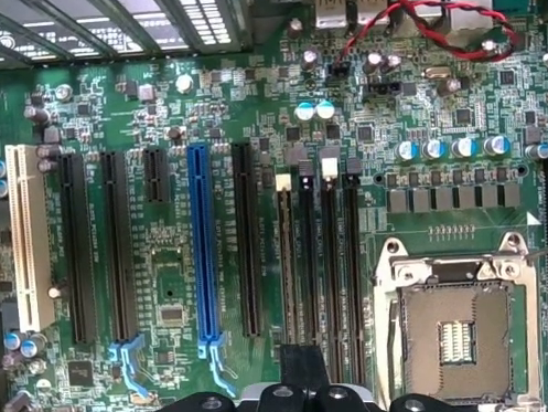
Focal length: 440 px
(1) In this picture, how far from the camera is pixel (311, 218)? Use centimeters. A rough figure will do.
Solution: 20 centimeters
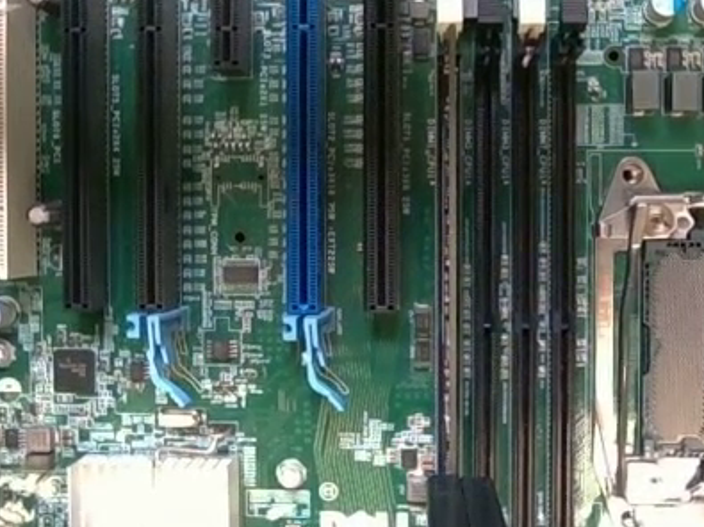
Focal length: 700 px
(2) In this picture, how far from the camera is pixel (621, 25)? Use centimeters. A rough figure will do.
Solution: 18 centimeters
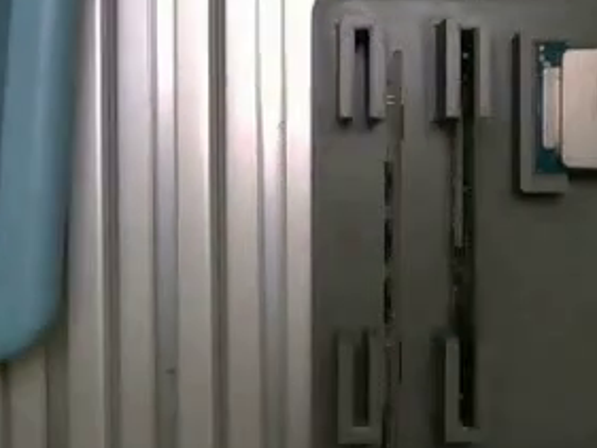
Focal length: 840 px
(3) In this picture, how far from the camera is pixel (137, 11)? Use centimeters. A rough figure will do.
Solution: 31 centimeters
